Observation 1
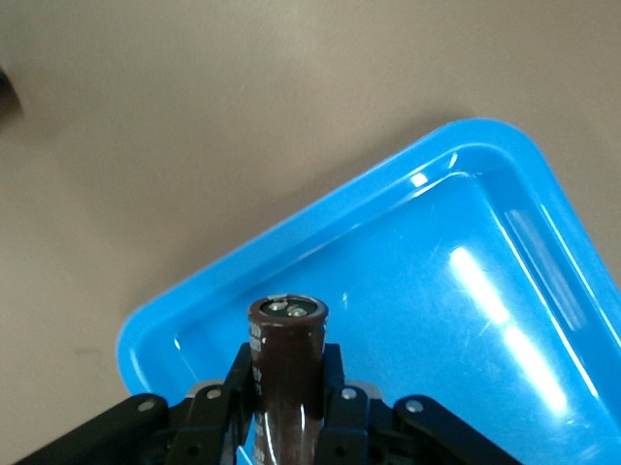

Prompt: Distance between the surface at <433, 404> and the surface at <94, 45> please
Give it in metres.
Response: The straight-line distance between the surface at <433, 404> and the surface at <94, 45> is 0.272 meters.

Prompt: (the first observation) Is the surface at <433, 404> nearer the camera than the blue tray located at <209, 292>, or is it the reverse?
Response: Depth-wise, of the surface at <433, 404> and the blue tray located at <209, 292>, the nearer is the surface at <433, 404>.

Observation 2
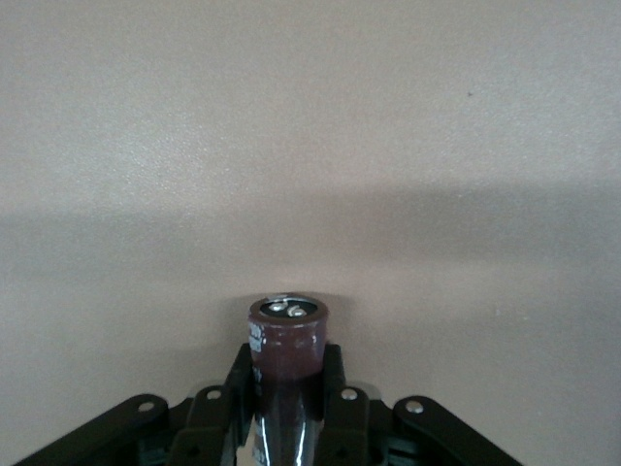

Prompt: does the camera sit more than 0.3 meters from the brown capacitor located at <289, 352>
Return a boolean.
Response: False

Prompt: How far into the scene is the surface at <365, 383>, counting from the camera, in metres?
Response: The camera's distance to the surface at <365, 383> comes out to 0.165 meters.

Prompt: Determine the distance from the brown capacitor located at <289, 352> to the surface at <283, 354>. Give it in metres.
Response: As the crow flies, the brown capacitor located at <289, 352> to the surface at <283, 354> is 0.002 meters.

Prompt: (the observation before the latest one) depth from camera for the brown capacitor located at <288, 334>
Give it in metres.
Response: The camera's distance to the brown capacitor located at <288, 334> comes out to 0.124 meters.

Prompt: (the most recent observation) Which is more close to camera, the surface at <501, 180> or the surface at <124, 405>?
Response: Of the surface at <501, 180> and the surface at <124, 405>, nearest the camera position is the surface at <124, 405>.

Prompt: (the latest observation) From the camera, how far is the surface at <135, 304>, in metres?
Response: The camera's distance to the surface at <135, 304> comes out to 0.165 meters.

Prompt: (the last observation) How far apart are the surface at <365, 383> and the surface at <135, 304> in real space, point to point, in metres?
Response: Taking depth into account, the surface at <365, 383> and the surface at <135, 304> are 0.107 meters apart.

